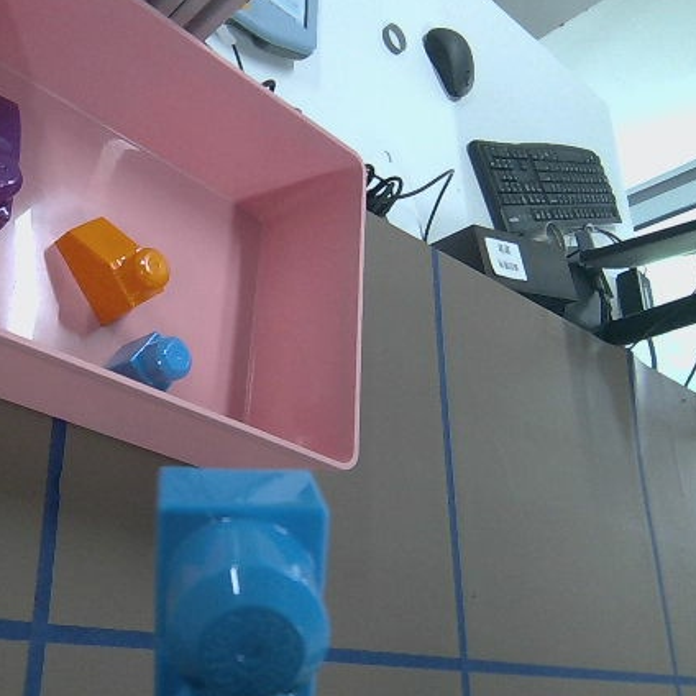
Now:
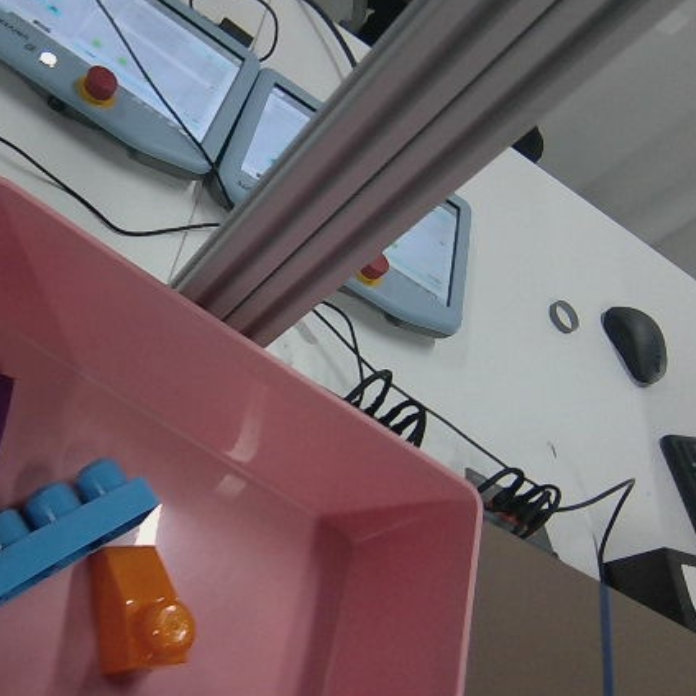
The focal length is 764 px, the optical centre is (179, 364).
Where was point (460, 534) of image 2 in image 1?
[349, 194]
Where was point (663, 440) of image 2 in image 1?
[470, 145]
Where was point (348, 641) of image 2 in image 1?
[267, 289]
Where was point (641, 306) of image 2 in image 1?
[454, 27]
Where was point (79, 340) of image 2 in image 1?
[33, 52]
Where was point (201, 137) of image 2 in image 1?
out of view
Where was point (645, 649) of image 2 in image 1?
[463, 291]
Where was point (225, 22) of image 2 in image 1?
out of view
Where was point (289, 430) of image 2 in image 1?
[217, 122]
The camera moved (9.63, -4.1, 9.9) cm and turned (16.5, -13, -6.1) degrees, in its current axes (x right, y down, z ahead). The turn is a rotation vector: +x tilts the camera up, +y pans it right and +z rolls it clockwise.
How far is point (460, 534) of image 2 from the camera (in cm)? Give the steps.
Match in image 1: (349, 194)
Lens distortion: small
With the camera's turn undone = (349, 194) rotated by (-16.5, 13, 6.1) degrees = (546, 443)
Shift in y = 443 - 534 = -91 px
Pixels from centre = 443 - 364 = 79 px
Depth = (focal length × move down - pixels from centre × move ahead) / shift = (764 × (-4.1) - 79 × 9.9) / (-91) = (-3132.4 - 782.1) / (-91) = -3914.5 / (-91) = 43.0 cm
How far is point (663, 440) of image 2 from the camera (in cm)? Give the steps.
Match in image 1: (470, 145)
Lens distortion: small
With the camera's turn undone = (470, 145) rotated by (-16.5, 13, 6.1) degrees = (689, 403)
Shift in y = 403 - 440 = -37 px
Pixels from centre = 403 - 364 = 39 px
Depth = (focal length × move down - pixels from centre × move ahead) / shift = (764 × (-4.1) - 39 × 9.9) / (-37) = (-3132.4 - 386.1) / (-37) = -3518.5 / (-37) = 95.1 cm
